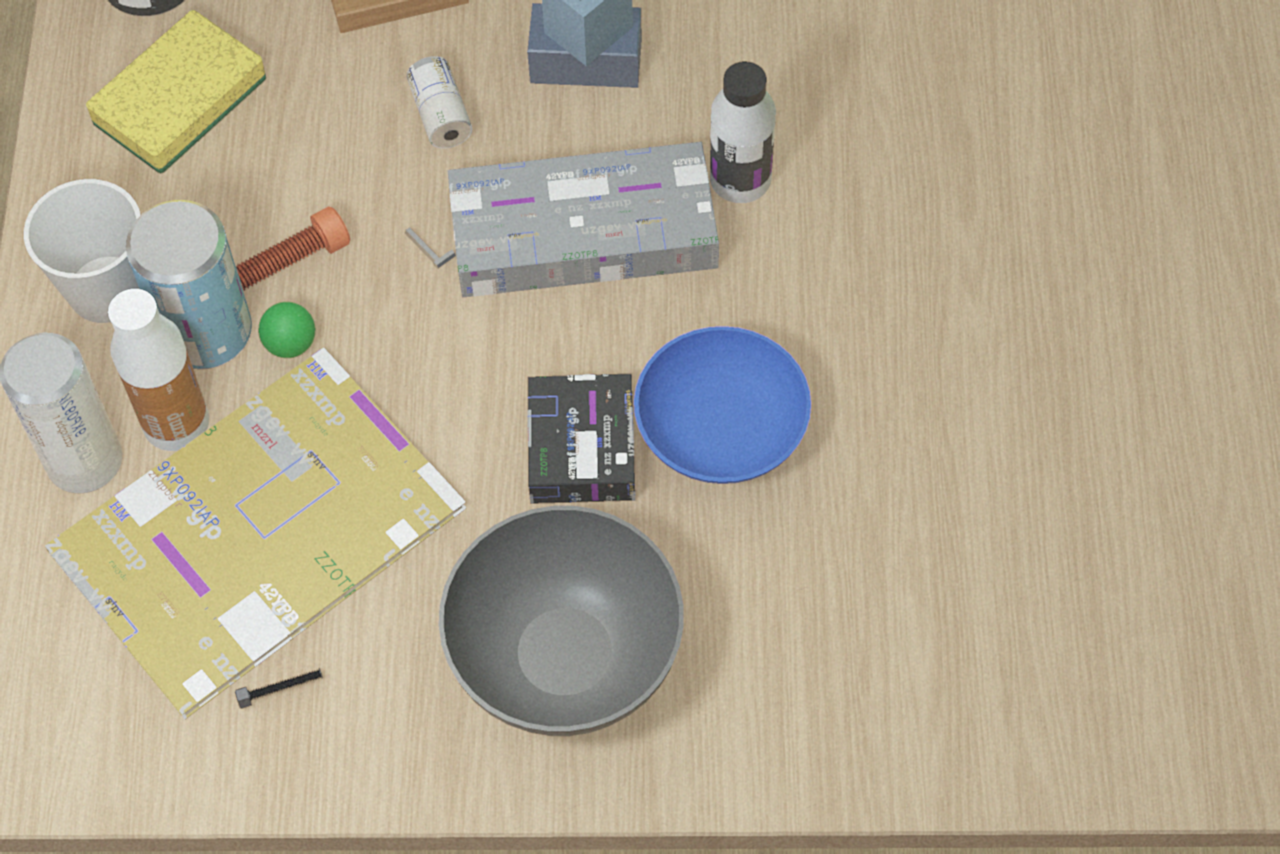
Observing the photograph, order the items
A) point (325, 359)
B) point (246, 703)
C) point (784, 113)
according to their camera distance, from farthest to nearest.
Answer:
1. point (784, 113)
2. point (325, 359)
3. point (246, 703)

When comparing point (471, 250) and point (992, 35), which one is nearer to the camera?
point (471, 250)

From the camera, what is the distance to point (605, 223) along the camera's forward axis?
1.68 m

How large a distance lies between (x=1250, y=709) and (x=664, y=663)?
1.251ft

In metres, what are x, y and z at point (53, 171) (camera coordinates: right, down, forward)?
(-0.431, -0.188, 1.745)

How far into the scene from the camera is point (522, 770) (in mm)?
1522

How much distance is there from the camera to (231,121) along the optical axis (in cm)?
176.4

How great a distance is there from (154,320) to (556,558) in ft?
0.99

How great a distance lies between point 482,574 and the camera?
1549 mm

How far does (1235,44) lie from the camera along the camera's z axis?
178.7 centimetres

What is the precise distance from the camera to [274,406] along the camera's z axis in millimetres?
1638

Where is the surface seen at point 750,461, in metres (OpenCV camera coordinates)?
(0.075, 0.024, 1.618)

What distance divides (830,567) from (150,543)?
17.94 inches

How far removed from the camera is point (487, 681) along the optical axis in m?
1.53

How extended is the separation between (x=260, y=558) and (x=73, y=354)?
0.608ft

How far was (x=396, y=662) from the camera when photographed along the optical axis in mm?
1558

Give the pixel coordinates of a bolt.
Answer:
[251, 695]

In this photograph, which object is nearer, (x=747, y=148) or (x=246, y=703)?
(x=246, y=703)

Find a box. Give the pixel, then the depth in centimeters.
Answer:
(583,219), 167.8 centimeters
